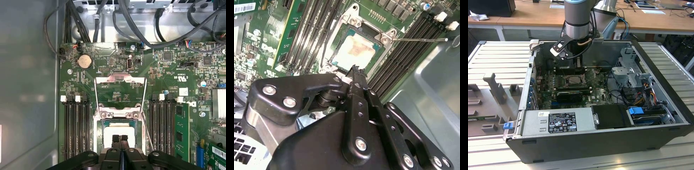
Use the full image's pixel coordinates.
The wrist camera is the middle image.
Compute the depth of the cpu at (355,49) in camera coordinates. No need to be exact. Answer: Around 18 centimetres.
Give me the direct distance from the spot at pixel (348,113) to the cpu at (355,49). No need to be exact. Answer: Around 12 centimetres.
Is the spot at pixel (259,32) more than 27 centimetres from where the picture was taken? Answer: No.
